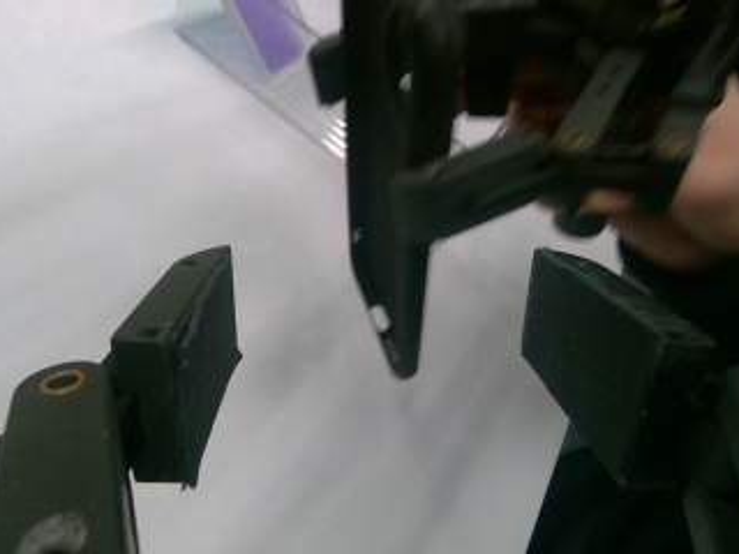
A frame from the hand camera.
the spot at (340, 125) / the spot at (375, 100) distance (centimetres): 22.4
d_depth(the spot at (476, 508), the spot at (49, 511)) (centimetres): 22.7
the spot at (100, 68) distance from viewpoint (centimetres): 33.3
proximity winner the spot at (375, 100) vs the spot at (31, 199): spot at (375, 100)
the spot at (340, 125) depth value (centimetres): 40.3
the spot at (185, 72) distance from lens (centimetres): 36.5
distance from the spot at (49, 511) to the spot at (100, 68) (centimetres): 36.7
